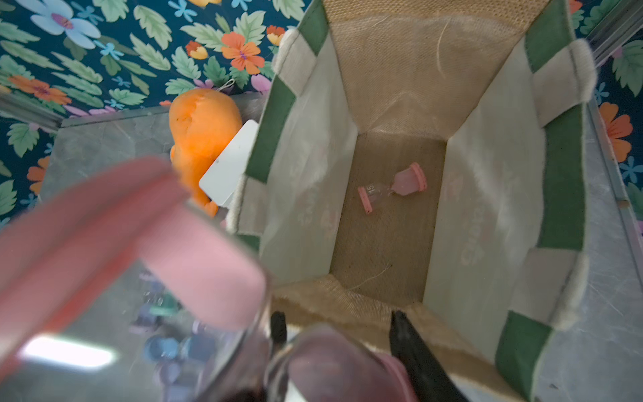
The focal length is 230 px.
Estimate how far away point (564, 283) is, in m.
0.12
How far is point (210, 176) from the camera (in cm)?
38.8
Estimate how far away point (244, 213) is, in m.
0.16
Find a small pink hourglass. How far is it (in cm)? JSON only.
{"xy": [409, 180], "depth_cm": 34.3}
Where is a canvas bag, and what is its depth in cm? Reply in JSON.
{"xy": [454, 85], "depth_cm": 25.1}
